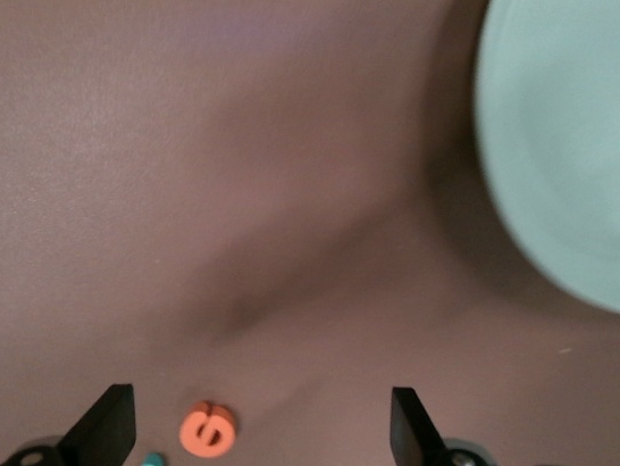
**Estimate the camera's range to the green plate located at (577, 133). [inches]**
Around 7.4 in.

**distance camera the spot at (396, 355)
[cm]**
About 21.5 cm from the camera.

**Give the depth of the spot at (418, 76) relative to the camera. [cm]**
It's 18.1 cm away.

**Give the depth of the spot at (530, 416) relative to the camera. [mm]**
Maybe 233 mm.

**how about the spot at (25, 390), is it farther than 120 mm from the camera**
yes

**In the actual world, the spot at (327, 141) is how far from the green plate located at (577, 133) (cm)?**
My estimate is 10.6 cm.

